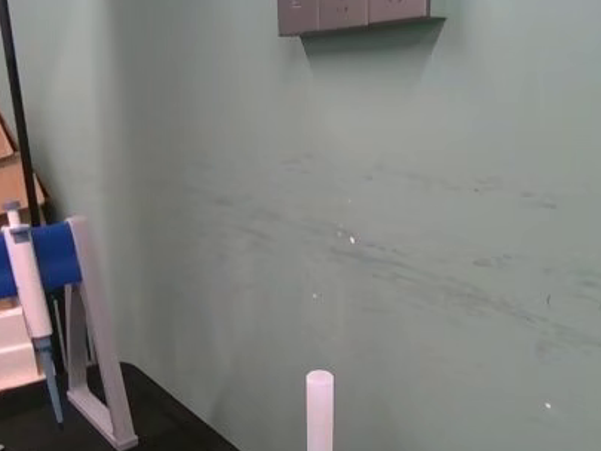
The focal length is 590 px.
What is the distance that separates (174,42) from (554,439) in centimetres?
95.3

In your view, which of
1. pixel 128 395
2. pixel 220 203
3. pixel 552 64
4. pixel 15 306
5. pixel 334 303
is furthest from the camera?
pixel 15 306

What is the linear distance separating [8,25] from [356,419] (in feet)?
2.99

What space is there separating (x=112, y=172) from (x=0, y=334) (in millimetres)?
611

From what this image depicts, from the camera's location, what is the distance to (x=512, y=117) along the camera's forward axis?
657 mm

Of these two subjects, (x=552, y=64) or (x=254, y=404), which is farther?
(x=254, y=404)

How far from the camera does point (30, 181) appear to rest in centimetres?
115.8

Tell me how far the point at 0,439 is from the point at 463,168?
2.170 feet

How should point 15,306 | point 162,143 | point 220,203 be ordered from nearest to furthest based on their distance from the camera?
point 220,203 → point 162,143 → point 15,306

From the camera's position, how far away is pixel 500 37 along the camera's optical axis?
65.6 cm

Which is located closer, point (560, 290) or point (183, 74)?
point (560, 290)

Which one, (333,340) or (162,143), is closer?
(333,340)

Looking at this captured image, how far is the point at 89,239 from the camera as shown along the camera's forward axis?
0.67 m

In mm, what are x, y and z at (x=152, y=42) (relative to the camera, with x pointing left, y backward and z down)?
(307, -1231, -376)

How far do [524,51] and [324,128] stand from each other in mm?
320

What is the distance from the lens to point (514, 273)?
68.0 centimetres

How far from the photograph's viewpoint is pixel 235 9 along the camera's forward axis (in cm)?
100.0

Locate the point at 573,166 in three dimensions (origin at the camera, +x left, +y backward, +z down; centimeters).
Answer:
(-28.0, -61.4, -5.9)

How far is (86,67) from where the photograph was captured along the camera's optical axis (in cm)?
150.6

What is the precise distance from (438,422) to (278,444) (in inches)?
16.84

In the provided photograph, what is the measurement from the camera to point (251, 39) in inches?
38.59

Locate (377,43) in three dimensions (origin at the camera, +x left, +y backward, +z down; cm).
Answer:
(-10.0, -78.6, -23.5)

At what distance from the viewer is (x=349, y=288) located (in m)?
0.89
